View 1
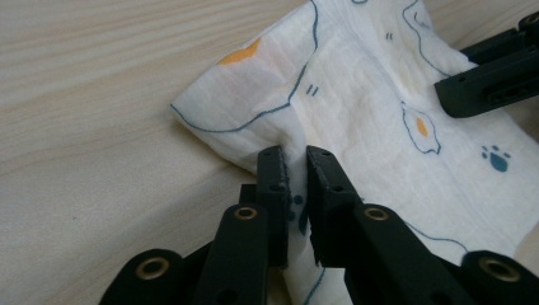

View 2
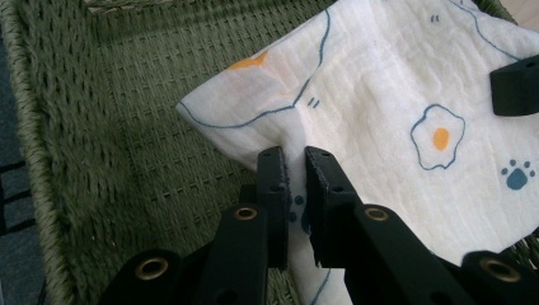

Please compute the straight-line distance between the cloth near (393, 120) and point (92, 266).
Just about 13.6 cm.
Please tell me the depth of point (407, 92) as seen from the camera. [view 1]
About 13.5 cm from the camera.
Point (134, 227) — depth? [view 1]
Depth: 9.4 cm.
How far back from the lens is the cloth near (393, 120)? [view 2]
About 10.5 cm from the camera.
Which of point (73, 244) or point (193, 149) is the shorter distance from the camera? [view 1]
point (73, 244)
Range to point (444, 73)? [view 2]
Roughly 11.4 cm from the viewpoint.
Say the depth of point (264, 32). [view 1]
I'd say 12.1 cm.
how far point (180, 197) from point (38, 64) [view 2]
Straight line: 12.3 cm.
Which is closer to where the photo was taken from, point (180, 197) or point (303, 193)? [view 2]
Point (303, 193) is the nearer one.
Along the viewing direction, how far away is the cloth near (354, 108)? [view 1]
Approximately 11.6 cm.
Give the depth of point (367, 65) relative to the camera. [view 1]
12.6 cm or so.
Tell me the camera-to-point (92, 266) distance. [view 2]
I'd estimate 11.4 cm.
